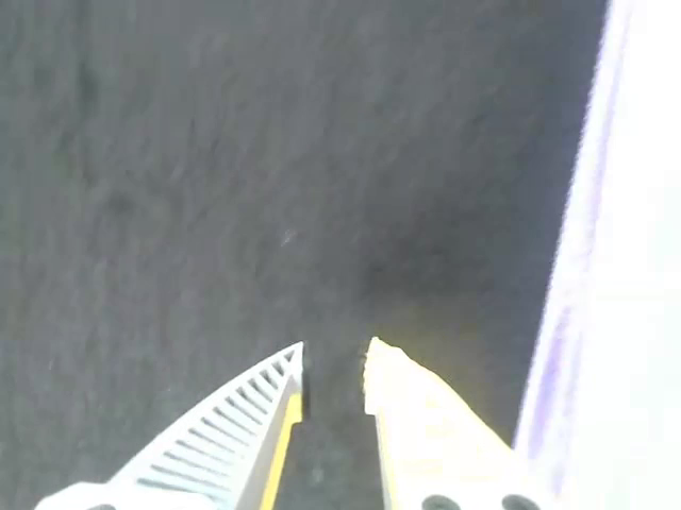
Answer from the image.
**Question:** Could you estimate how far pixel <226, 299> is from the camera?
**Answer:** about 6.2 inches

**Question:** Please verify whether the lens is less than 20 inches from pixel <35, 369>.
**Answer:** yep

**Question:** Camera-to-pixel <176, 321> range?
**Answer:** about 6.3 inches

**Question:** Depth to pixel <239, 68>, please.
**Answer:** about 5.6 inches

**Question:** Which has the larger depth value, pixel <221, 453> or pixel <144, 104>?
**Answer:** pixel <144, 104>

**Question:** Determine whether pixel <155, 152> is positioned at a distance of less than 3.4 inches from the camera.
**Answer:** nope

**Question:** how far between pixel <144, 104> and pixel <176, 321>
**Answer:** about 2.7 inches

